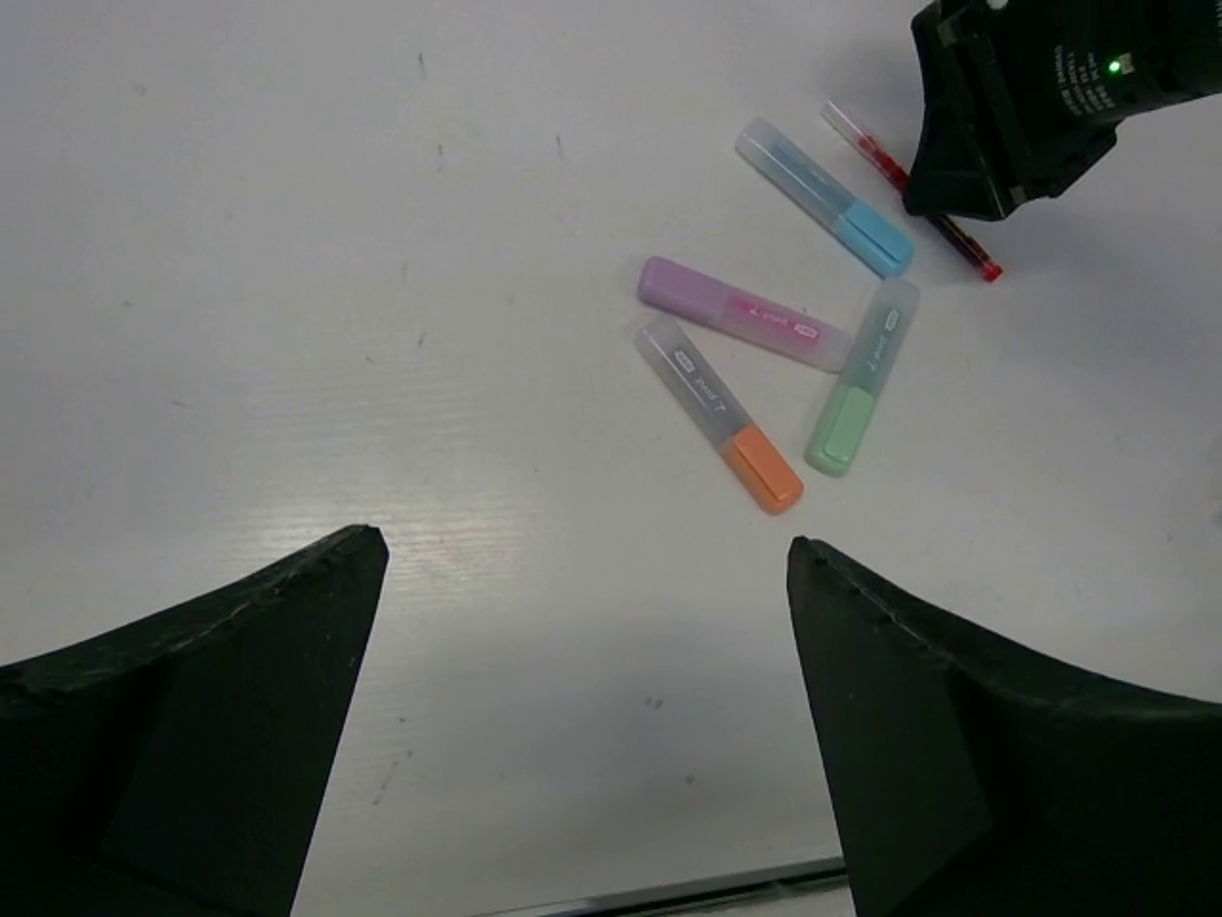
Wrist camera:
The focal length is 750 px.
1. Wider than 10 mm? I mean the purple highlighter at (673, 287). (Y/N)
Y
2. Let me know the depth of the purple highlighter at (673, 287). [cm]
38.5 cm
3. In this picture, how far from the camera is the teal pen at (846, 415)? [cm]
38.9 cm
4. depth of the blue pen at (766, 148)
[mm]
412 mm
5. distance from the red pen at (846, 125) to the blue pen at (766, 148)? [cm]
5.9 cm
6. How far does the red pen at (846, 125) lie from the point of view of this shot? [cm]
43.2 cm
